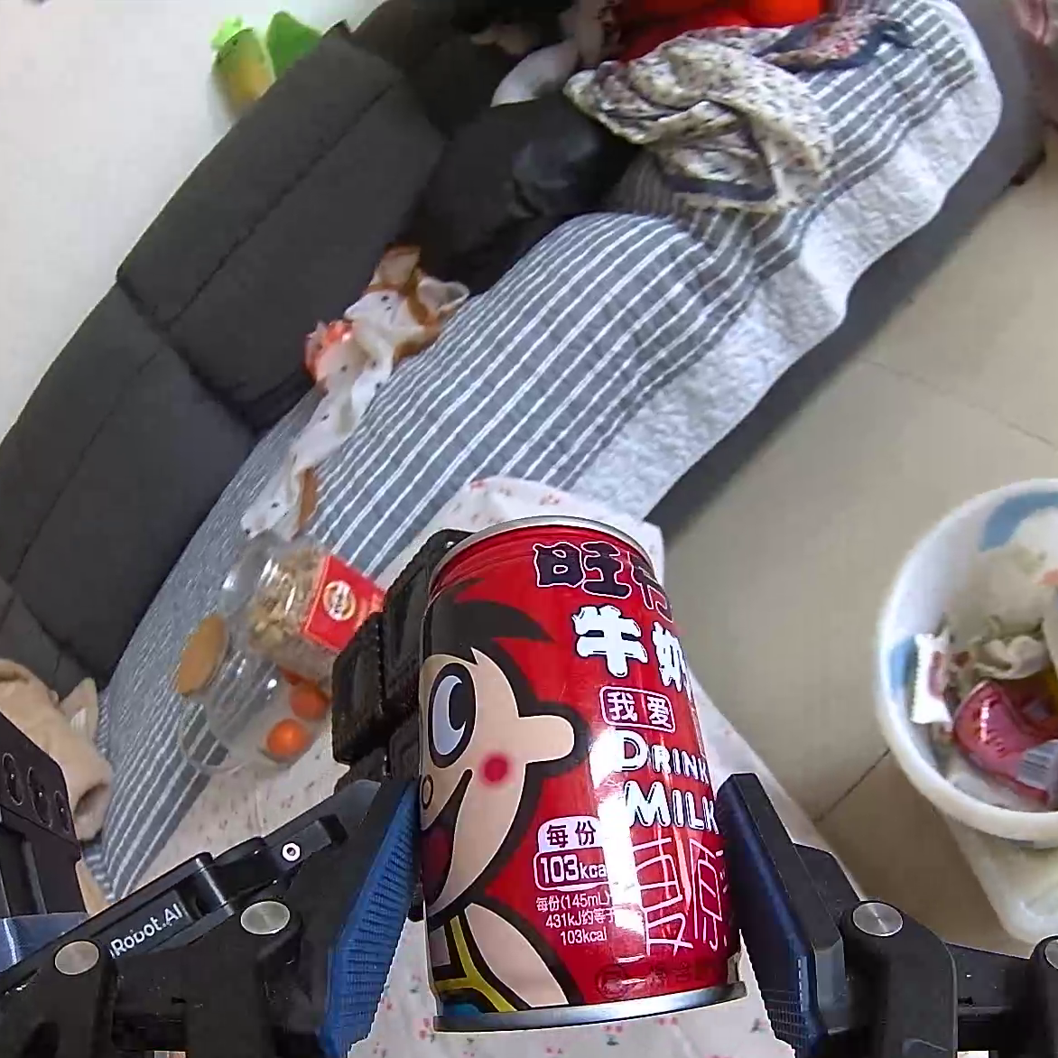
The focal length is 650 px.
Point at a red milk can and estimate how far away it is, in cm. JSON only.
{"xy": [572, 759], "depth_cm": 9.0}
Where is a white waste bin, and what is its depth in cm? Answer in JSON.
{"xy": [915, 723], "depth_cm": 29.2}
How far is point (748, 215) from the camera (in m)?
0.572
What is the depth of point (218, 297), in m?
0.874
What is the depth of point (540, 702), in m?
0.094
